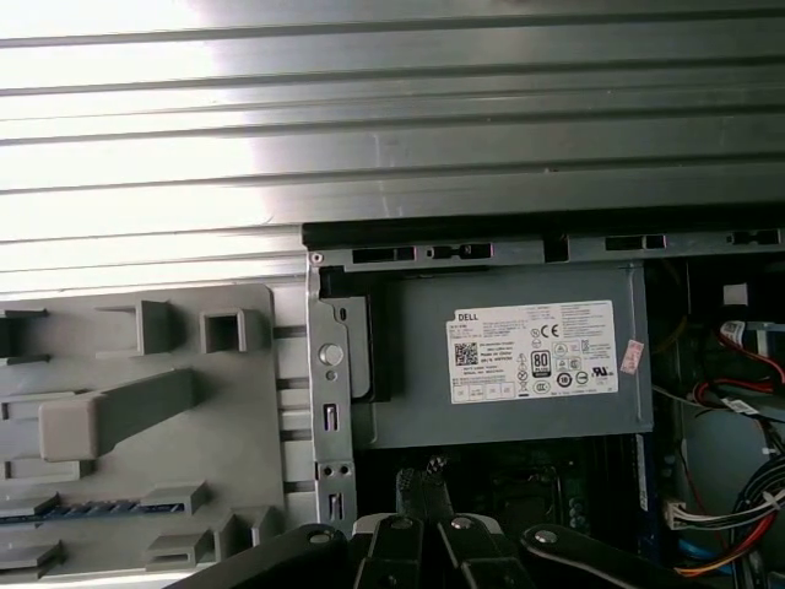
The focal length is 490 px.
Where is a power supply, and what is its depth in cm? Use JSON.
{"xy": [515, 393], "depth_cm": 22.0}
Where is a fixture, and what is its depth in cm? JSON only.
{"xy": [247, 406], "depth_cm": 36.8}
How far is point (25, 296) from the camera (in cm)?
37.4
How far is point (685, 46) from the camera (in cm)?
38.7
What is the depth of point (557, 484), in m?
0.358
